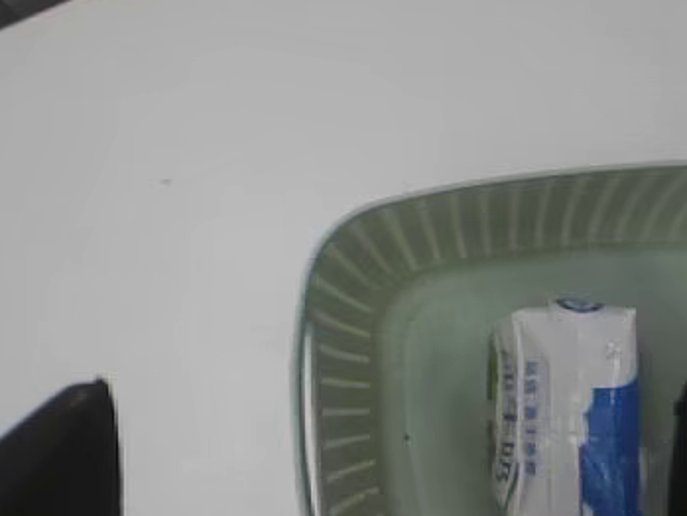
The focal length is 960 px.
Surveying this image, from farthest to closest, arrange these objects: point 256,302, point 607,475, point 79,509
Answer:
1. point 256,302
2. point 607,475
3. point 79,509

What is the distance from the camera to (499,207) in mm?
355

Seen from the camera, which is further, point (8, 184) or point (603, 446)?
point (8, 184)

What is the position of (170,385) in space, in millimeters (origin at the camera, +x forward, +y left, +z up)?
(423, 74, -54)

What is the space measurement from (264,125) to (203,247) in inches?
2.42

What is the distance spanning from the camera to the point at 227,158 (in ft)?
1.428

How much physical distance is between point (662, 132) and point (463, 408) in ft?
0.479

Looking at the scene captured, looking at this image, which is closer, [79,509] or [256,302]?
[79,509]

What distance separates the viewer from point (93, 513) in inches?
4.45

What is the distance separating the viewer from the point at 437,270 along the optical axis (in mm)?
407

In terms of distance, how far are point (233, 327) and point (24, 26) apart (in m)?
0.177

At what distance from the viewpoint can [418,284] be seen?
1.347 ft

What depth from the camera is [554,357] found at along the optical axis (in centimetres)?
23.9

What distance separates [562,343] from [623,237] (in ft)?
0.538

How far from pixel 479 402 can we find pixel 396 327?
0.151ft

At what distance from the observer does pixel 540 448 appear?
0.239 metres

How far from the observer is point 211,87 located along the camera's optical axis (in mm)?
441

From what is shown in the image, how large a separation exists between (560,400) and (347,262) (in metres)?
0.127

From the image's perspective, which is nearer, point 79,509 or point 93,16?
point 79,509

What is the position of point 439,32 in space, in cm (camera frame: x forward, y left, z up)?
(43.2, -4.4, 10.2)

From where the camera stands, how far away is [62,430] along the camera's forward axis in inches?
4.14

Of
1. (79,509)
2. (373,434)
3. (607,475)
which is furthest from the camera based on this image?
(373,434)

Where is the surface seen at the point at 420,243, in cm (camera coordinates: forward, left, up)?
(37.2, -3.0, 0.6)
